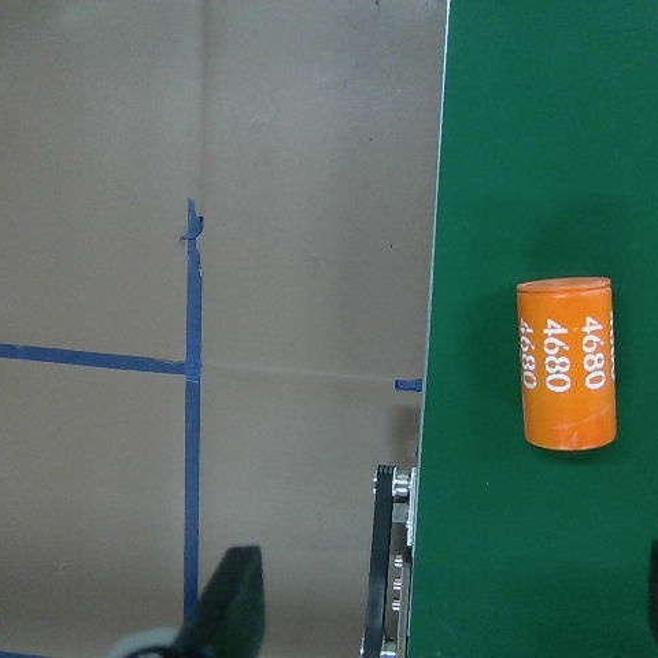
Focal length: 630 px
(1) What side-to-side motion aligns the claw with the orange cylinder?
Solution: 6.5 centimetres to the right
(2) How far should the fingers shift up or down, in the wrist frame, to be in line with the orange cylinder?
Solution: 5.2 centimetres up
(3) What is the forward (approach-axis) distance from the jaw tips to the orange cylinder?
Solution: 15.4 centimetres
